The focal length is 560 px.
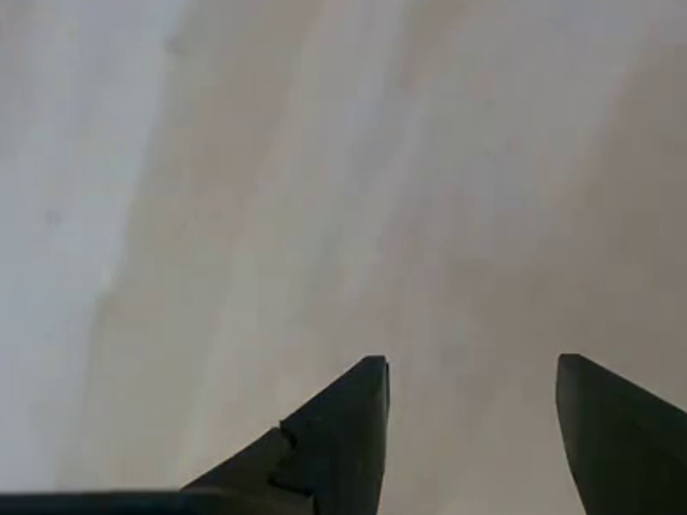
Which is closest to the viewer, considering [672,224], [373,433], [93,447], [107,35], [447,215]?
[373,433]

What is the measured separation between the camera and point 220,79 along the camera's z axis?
195mm

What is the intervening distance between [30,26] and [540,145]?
0.681 ft

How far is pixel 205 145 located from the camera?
0.20m

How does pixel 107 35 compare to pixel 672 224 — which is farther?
pixel 107 35

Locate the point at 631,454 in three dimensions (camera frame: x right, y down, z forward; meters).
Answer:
(0.039, 0.027, 0.070)

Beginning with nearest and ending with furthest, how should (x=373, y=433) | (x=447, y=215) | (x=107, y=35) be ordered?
(x=373, y=433), (x=447, y=215), (x=107, y=35)

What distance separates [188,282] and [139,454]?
0.256ft

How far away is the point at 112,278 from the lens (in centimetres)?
23.1

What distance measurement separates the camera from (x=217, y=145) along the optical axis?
198 mm

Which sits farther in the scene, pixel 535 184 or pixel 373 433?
pixel 535 184

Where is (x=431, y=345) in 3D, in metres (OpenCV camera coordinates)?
(0.027, 0.027, 0.165)

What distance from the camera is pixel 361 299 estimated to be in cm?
17.6

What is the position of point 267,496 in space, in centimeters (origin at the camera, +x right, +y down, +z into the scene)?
(-0.8, 2.5, 5.8)

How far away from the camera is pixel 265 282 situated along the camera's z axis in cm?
19.4

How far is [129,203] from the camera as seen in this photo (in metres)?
0.22

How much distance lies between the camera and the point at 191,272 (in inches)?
8.25

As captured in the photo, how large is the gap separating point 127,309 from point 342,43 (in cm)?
13.2

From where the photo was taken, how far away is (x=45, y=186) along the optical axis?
24.4 cm

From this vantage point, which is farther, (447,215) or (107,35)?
(107,35)

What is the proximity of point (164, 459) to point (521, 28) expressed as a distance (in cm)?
20.1

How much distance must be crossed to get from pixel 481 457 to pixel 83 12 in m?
0.21

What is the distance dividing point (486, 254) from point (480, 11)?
0.07 m
